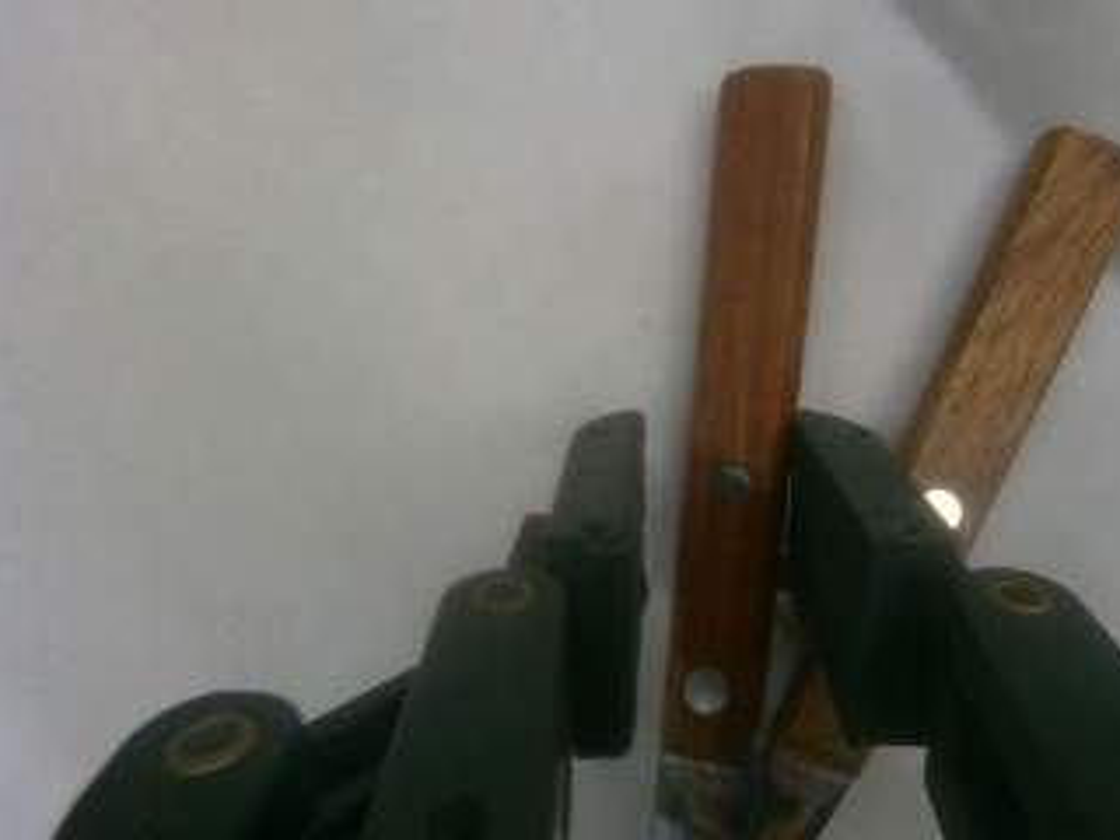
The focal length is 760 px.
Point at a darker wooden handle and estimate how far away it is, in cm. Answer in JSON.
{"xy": [778, 96], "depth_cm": 10.8}
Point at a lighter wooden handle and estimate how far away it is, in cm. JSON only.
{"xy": [1076, 197], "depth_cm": 10.8}
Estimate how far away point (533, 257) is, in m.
0.12
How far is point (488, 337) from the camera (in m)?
0.12
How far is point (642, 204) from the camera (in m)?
0.12
